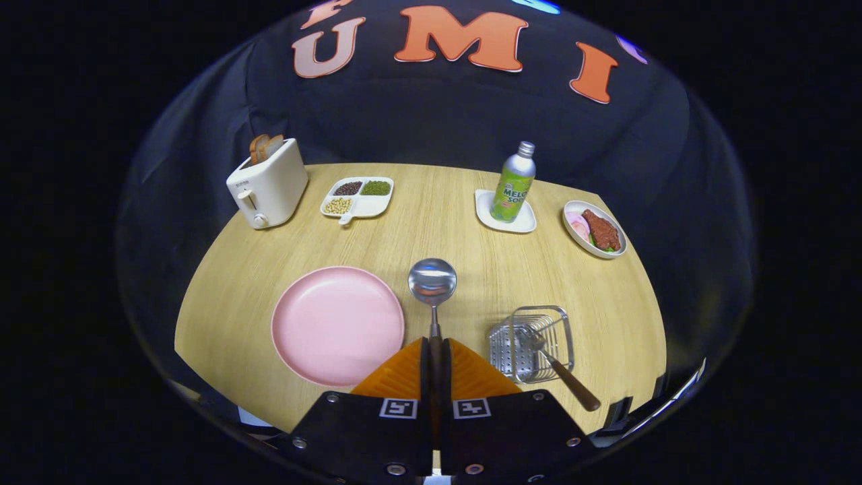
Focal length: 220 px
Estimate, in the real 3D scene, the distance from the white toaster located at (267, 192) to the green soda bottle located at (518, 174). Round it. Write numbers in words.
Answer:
Forty-nine centimetres.
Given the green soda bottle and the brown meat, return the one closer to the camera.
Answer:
The green soda bottle.
